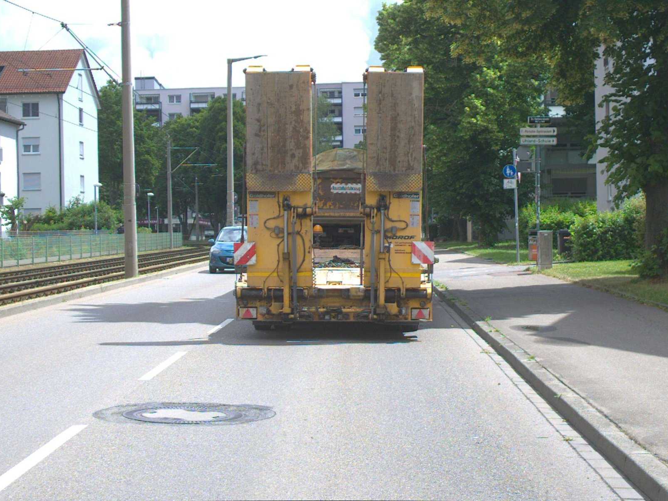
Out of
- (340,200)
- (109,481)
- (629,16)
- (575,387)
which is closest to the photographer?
(109,481)

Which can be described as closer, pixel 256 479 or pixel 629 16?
pixel 256 479

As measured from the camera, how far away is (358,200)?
28.9 meters

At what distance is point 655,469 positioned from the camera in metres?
8.28

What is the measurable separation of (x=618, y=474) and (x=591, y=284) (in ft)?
70.2

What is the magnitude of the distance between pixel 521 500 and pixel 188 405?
15.1ft

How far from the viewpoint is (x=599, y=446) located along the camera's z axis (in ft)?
32.7

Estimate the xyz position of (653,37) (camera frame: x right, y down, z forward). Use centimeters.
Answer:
(602, -399, 2705)

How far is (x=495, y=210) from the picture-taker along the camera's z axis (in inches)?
2807

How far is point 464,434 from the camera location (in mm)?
10294

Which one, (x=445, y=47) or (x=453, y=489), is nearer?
(x=453, y=489)

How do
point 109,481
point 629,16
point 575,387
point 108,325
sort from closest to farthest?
1. point 109,481
2. point 575,387
3. point 108,325
4. point 629,16

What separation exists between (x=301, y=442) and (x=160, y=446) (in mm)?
986

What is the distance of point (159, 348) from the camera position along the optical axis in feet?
56.7

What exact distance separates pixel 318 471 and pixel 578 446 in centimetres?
213

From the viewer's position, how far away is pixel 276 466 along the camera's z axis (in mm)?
8906

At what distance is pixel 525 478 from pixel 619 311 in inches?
534

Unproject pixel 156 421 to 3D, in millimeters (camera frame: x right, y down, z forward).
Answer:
(-1348, 1289, 10847)

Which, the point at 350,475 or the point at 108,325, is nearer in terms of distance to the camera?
the point at 350,475

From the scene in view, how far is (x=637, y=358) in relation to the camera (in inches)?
583

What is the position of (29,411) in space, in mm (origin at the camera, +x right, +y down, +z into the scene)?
(-2457, 1286, 11510)

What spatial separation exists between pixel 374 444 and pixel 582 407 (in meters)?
1.97

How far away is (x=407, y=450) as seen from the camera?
9605 millimetres
